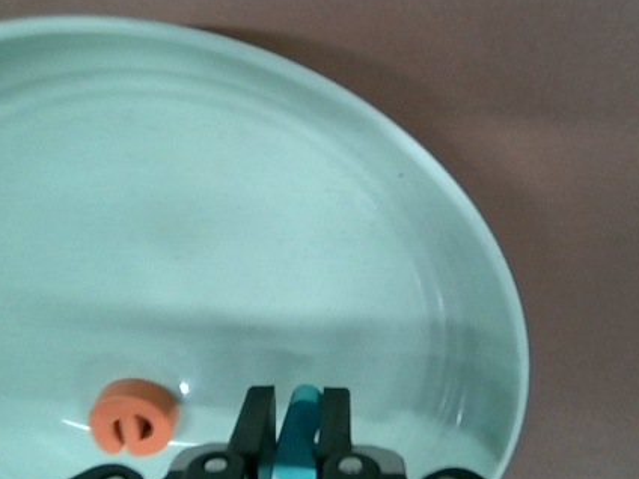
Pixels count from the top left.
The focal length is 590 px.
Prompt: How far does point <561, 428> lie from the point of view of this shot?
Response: ~187 mm

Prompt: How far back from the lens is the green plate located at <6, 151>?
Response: ~145 mm

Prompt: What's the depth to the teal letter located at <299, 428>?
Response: ~150 mm

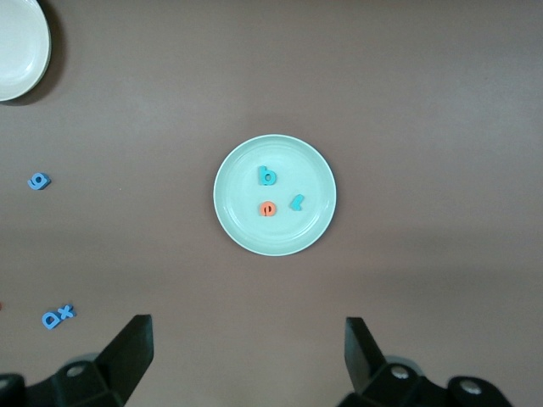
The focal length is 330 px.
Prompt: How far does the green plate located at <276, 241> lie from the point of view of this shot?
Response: ~556 mm

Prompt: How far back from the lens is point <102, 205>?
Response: ~577 mm

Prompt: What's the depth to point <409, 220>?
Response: ~546 mm

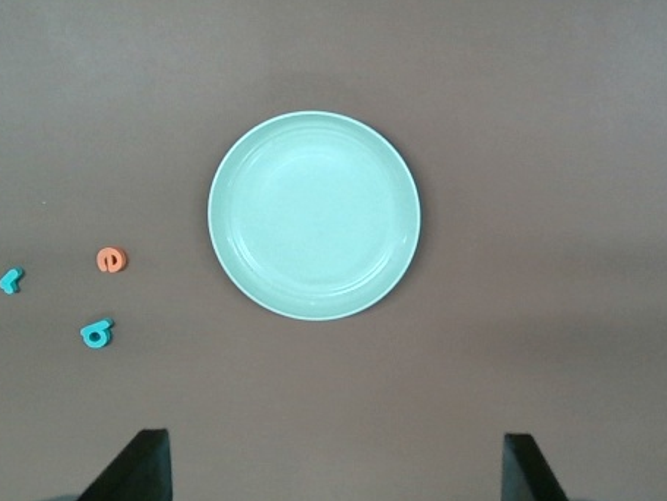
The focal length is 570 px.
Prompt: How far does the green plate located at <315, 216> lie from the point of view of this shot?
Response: ~552 mm

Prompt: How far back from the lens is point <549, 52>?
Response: ~503 mm

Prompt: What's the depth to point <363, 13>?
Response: ~513 mm

